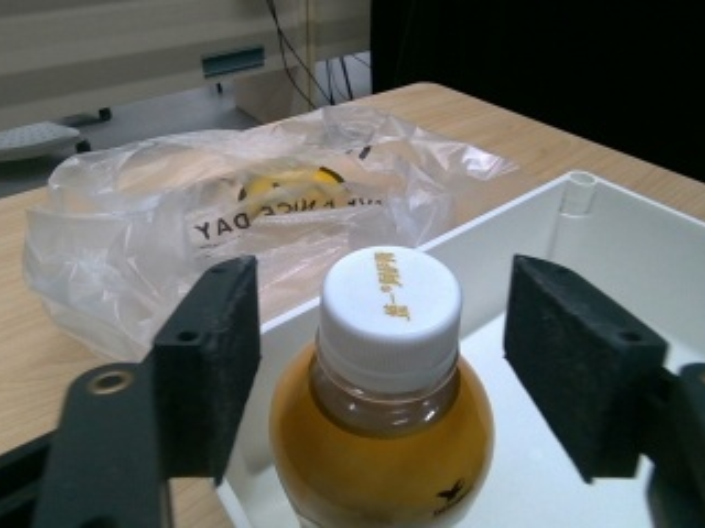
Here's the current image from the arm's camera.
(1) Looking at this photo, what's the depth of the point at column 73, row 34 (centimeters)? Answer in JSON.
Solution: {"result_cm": 118.4}
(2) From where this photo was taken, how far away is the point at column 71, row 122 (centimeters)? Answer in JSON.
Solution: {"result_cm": 193.1}
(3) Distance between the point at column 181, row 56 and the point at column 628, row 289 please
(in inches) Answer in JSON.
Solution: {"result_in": 55.4}
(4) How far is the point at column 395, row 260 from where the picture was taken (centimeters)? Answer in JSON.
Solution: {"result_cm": 9.6}
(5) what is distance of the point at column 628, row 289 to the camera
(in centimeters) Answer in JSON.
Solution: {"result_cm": 32.3}
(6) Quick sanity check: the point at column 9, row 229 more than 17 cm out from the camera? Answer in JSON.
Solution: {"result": true}
